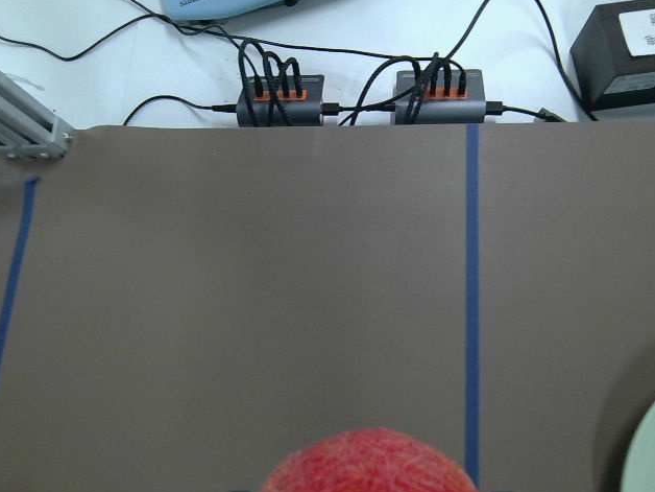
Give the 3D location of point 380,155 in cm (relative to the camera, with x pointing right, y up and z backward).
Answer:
(4.6, 8.0, -42.4)

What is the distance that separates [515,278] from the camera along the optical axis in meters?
0.386

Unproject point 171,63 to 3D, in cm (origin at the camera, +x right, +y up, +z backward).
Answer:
(-18.5, 21.7, -57.2)

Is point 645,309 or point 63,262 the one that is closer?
point 645,309

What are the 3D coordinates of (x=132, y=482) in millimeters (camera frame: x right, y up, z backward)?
(-152, -185, -377)

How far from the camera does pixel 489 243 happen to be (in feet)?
1.296

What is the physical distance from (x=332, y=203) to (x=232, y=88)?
231 millimetres

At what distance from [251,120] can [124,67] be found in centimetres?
20.5

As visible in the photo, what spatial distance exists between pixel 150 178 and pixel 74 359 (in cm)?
17.0

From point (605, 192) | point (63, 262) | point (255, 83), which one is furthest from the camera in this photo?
point (255, 83)

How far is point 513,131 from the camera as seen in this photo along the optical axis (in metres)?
0.416

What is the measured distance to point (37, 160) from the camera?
0.457 meters

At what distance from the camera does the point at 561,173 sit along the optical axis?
0.403 m

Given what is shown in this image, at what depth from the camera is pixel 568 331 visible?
1.219 feet

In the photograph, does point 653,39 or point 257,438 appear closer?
point 257,438

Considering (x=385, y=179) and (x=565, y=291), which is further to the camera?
(x=385, y=179)

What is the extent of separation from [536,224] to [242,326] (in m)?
0.257

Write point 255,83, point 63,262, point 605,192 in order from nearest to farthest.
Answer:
point 605,192
point 63,262
point 255,83

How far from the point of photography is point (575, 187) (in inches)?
15.72

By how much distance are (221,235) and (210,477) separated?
19.4 cm

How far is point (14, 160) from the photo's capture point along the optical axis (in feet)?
1.508

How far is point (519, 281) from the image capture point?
1.264ft
